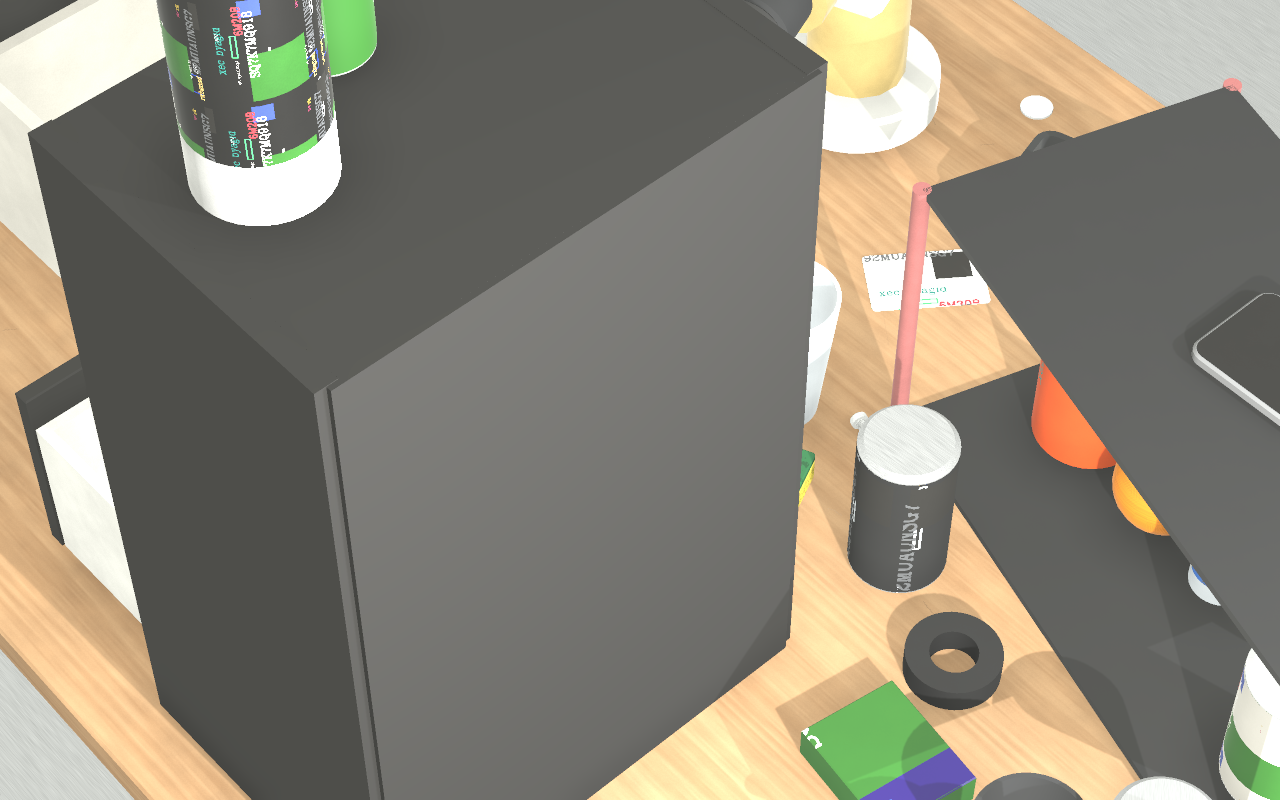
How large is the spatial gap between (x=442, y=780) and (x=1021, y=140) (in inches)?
30.67

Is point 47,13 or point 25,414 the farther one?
point 25,414

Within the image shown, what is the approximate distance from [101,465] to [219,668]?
23.1 cm

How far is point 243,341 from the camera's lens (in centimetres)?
133.6

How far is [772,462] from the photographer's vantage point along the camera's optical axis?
5.445ft

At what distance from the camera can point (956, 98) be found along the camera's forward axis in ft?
7.09

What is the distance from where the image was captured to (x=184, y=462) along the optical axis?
150.1cm

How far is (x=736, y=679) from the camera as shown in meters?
1.80

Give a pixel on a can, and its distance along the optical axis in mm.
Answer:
[903, 497], 1774 mm

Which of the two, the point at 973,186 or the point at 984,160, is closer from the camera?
the point at 973,186

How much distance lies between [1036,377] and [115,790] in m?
1.20

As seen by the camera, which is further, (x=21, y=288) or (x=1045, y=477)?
(x=21, y=288)

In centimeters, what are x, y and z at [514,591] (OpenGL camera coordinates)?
(-6.8, -10.4, -153.4)

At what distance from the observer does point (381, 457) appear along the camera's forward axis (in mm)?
1365

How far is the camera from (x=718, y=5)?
1474 mm

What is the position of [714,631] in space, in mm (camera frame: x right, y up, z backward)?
(46, -143, -1739)

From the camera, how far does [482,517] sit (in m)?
1.47

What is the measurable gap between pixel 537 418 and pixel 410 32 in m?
0.21
